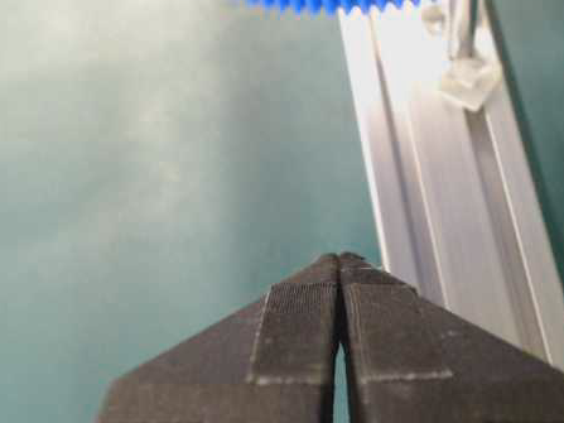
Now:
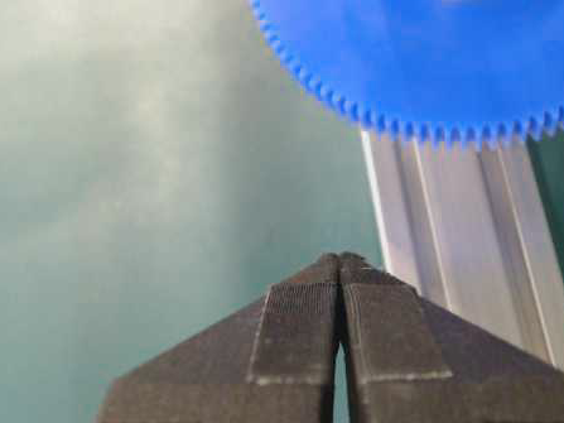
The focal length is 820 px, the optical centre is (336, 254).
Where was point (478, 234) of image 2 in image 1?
[479, 245]
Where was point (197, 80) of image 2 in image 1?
[198, 90]
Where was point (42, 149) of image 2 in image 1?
[42, 160]
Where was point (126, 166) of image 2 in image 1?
[127, 176]
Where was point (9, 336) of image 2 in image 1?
[10, 347]
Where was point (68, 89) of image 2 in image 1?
[69, 99]
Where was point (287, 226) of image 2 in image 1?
[288, 237]
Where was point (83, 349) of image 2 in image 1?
[85, 360]
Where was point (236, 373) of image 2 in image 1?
on the gripper
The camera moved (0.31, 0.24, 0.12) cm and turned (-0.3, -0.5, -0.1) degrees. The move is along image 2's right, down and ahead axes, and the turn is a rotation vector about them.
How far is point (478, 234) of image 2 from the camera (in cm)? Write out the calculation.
Match in image 1: (479, 245)
Lens distortion: small
Corrected for the turn = (479, 245) rotated by (0.3, 0.5, 0.1) degrees = (486, 241)
Disparity in x = 486 - 478 = 8 px, too small to triangulate
Depth by eye: about 29.8 cm
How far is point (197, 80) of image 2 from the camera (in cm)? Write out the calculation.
Match in image 1: (198, 90)
Lens distortion: small
Corrected for the turn = (198, 90) rotated by (0.3, 0.5, 0.1) degrees = (205, 86)
Disparity in x = 205 - 197 = 8 px, too small to triangulate
Depth by eye: about 36.4 cm
